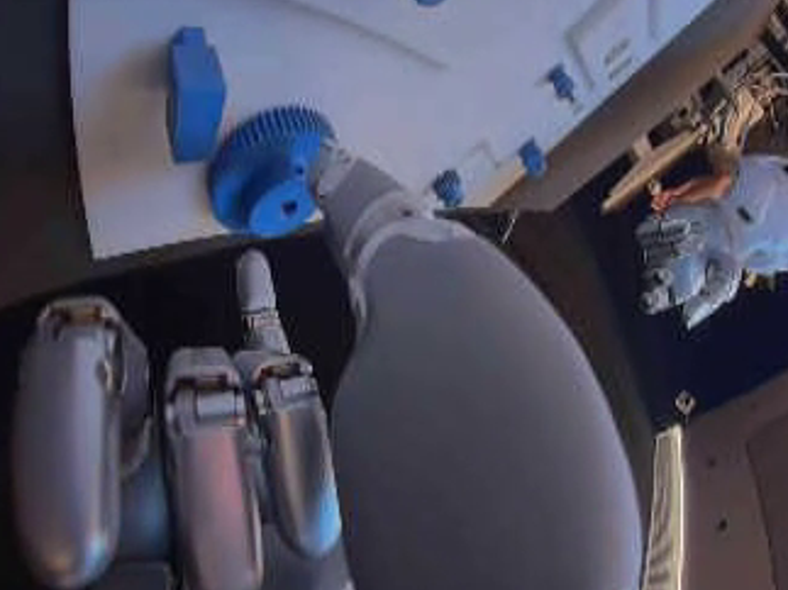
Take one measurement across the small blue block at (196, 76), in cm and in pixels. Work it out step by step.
Real span ≈ 3.1 cm
Edges: (196, 28), (196, 162)
Span in the image = 162 - 28 = 134 px
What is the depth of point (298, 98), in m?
0.12
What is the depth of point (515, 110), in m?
0.20
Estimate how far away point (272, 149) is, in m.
0.12
